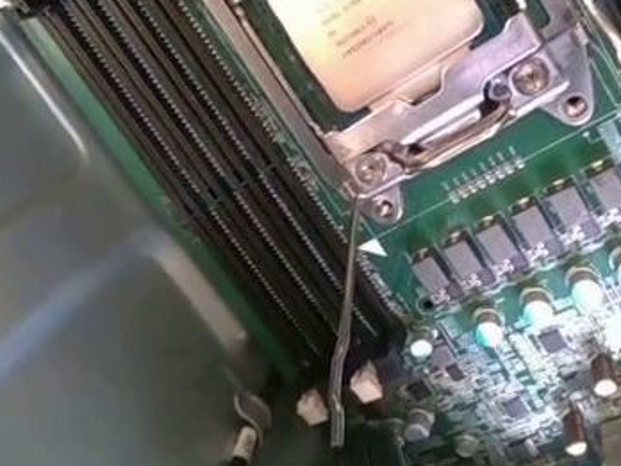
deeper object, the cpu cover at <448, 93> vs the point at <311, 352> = the point at <311, 352>
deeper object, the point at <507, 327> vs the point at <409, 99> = the point at <507, 327>
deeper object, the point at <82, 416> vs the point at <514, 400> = the point at <514, 400>
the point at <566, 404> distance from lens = 0.209 meters
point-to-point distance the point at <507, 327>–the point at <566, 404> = 0.031 meters
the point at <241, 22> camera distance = 0.183 meters
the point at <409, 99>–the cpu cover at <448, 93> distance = 0.010 meters
